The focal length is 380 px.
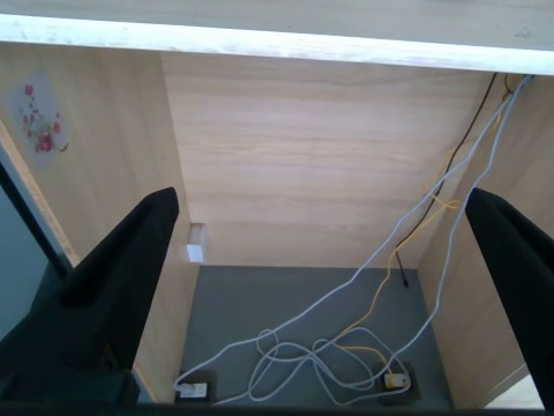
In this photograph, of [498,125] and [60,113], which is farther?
[498,125]

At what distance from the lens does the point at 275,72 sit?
2.694 ft

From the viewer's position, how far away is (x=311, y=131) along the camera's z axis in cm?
92.5

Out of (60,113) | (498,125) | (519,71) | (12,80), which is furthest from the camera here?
(498,125)

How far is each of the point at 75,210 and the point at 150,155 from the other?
0.303 m

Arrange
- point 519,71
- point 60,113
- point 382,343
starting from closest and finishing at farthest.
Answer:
point 519,71
point 60,113
point 382,343

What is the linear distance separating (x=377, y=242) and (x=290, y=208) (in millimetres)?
326

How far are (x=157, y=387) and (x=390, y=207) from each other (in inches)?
30.00

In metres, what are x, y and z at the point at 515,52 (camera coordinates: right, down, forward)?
(0.170, -0.111, 0.266)

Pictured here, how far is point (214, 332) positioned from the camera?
3.787 ft

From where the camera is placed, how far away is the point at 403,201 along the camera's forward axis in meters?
1.094

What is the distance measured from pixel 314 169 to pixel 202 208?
338 millimetres

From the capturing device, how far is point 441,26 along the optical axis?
0.932 ft

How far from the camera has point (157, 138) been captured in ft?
2.606

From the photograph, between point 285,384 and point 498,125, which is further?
point 285,384

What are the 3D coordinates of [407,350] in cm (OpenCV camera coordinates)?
(39.7, 43.2, 113.3)

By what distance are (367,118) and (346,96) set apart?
81 millimetres

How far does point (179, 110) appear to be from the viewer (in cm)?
88.1

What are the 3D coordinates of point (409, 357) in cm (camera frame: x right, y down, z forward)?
(39.6, 44.8, 112.1)

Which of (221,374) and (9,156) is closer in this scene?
(9,156)

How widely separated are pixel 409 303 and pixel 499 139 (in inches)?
23.46

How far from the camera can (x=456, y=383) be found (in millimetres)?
1034

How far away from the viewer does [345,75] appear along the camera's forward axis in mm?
829
